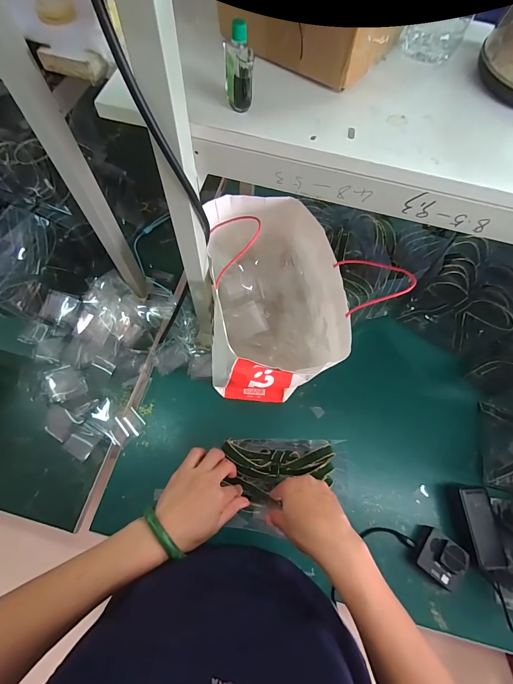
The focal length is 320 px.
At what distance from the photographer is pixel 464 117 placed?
351 millimetres

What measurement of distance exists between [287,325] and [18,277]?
55.9 centimetres

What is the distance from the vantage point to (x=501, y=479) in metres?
0.64

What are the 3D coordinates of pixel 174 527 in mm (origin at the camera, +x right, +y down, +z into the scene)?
(-95, 215, 376)

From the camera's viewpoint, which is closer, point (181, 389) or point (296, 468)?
point (296, 468)

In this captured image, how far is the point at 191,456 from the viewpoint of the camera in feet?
1.47

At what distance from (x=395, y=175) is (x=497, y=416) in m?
0.60

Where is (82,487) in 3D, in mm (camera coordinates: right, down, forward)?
(-329, 276, 612)

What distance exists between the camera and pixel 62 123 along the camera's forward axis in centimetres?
42.5

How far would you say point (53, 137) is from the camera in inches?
16.69

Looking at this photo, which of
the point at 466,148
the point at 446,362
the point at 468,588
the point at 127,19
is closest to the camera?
the point at 127,19

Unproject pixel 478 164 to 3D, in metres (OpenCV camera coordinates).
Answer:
(0.225, -0.179, 0.327)

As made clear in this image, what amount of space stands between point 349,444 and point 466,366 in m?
0.34

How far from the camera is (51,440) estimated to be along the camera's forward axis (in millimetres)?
659

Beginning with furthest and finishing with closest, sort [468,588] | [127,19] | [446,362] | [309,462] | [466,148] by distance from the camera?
1. [446,362]
2. [468,588]
3. [309,462]
4. [466,148]
5. [127,19]

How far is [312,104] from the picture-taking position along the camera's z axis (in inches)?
13.44

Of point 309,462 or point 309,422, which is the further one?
point 309,422

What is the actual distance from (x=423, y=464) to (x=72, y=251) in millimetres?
969

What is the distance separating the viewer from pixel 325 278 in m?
0.61

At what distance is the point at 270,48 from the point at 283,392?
0.55 m

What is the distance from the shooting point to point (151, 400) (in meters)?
0.69

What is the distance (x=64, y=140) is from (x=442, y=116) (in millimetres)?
469

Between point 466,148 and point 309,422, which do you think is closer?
point 466,148
